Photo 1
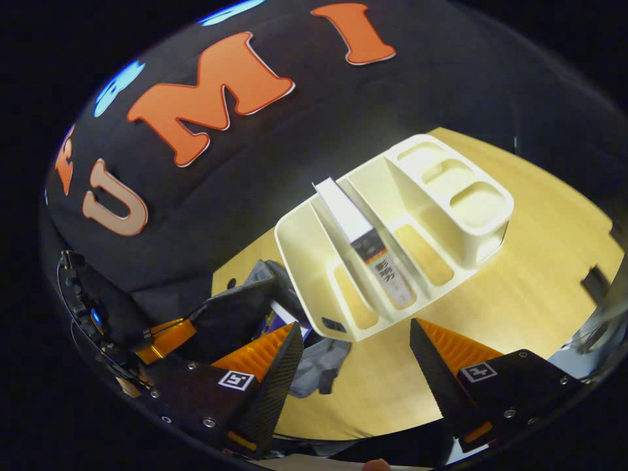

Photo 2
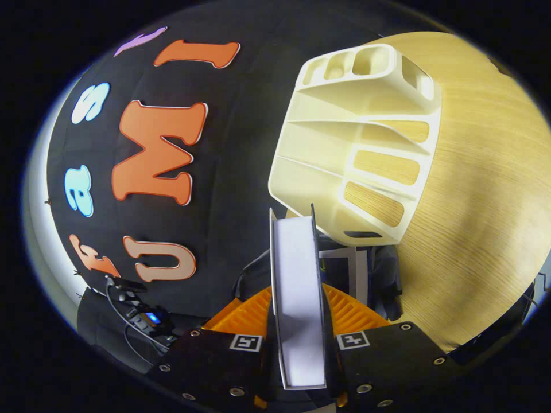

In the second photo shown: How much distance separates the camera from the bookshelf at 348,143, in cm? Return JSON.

{"value_cm": 38.1}

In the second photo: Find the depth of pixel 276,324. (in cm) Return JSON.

{"value_cm": 8.4}

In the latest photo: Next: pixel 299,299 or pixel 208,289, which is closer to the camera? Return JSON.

{"value": "pixel 299,299"}

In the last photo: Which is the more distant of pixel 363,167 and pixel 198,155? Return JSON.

{"value": "pixel 198,155"}

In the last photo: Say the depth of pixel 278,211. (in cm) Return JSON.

{"value_cm": 73.2}

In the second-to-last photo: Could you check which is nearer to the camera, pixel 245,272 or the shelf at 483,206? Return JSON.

{"value": "shelf at 483,206"}

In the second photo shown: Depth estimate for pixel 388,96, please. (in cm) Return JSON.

{"value_cm": 20.0}

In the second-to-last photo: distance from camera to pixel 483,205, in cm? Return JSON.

{"value_cm": 21.8}

